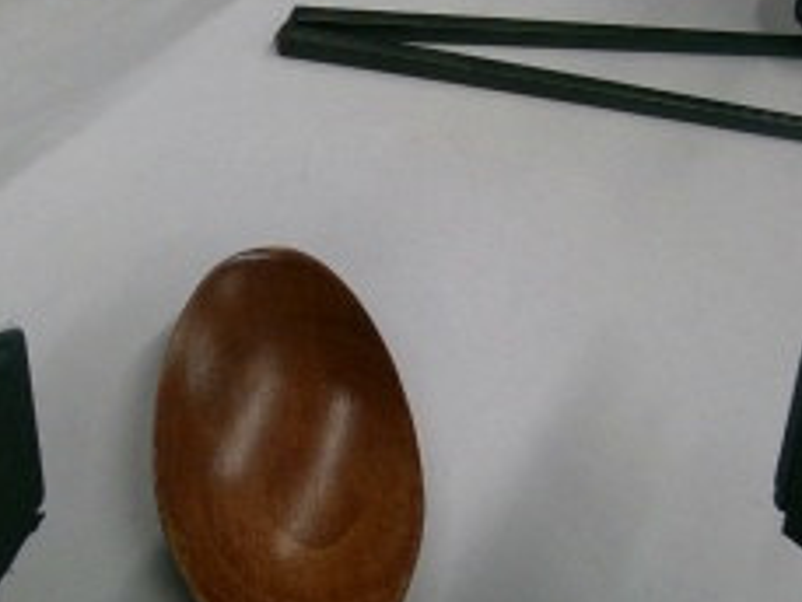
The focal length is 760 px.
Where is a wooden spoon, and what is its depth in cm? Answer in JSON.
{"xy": [288, 449], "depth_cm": 12.4}
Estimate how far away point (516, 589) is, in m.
0.123
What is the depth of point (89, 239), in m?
0.154
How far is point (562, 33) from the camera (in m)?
0.203
